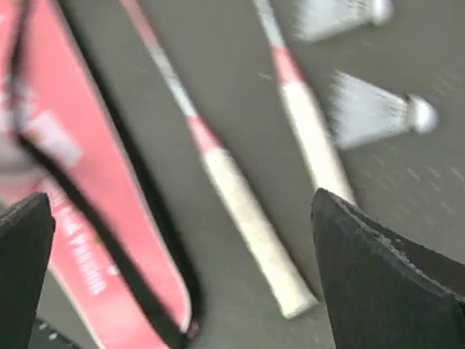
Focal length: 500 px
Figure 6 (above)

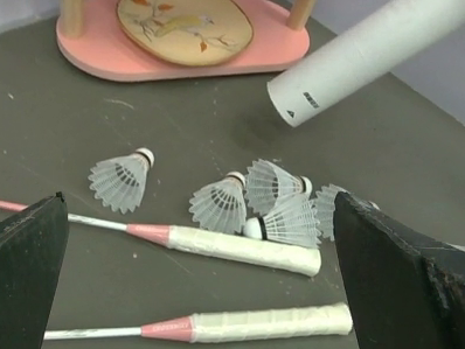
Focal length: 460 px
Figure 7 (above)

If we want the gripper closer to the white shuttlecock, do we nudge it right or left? Left.
